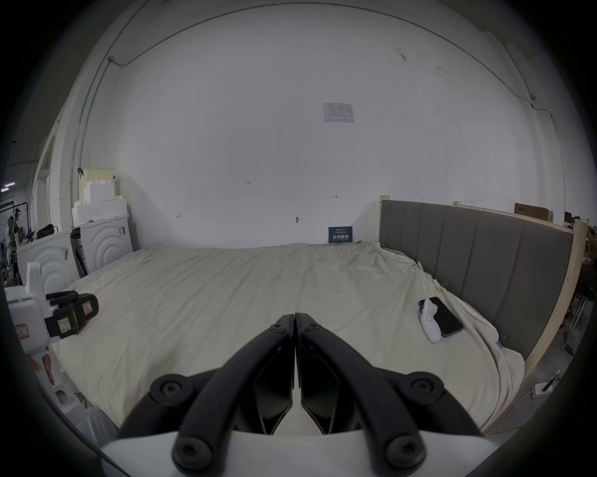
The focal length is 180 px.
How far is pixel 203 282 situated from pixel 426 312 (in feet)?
2.62

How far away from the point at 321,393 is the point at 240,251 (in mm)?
1112

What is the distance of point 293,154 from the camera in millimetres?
1131

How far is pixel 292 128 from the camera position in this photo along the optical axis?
1.08 m

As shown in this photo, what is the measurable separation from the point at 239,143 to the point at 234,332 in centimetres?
119.7

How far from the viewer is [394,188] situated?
116.3cm

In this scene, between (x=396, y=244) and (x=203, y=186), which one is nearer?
(x=396, y=244)

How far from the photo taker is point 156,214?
1.24 meters

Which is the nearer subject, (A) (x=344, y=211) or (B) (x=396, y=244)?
(B) (x=396, y=244)

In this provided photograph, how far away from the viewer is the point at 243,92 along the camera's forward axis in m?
1.00

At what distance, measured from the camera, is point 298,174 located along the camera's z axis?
116.4 centimetres

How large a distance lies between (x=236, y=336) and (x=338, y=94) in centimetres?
152.9

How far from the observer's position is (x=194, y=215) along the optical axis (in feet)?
4.05

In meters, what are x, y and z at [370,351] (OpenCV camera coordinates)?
(0.162, 0.254, 0.326)

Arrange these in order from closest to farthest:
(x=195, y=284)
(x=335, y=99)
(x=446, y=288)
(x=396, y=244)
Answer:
(x=446, y=288), (x=195, y=284), (x=396, y=244), (x=335, y=99)

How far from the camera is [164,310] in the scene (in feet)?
1.48

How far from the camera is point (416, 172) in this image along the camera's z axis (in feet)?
3.69

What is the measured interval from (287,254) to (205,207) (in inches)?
29.52

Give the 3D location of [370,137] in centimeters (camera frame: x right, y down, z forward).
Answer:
(52.3, -73.6, 108.3)

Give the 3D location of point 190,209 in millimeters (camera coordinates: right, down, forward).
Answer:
(-863, -235, 1225)

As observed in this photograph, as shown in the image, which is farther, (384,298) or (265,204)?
(265,204)

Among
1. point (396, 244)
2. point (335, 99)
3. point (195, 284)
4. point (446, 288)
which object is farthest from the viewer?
point (335, 99)

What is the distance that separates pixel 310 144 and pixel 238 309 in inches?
43.22
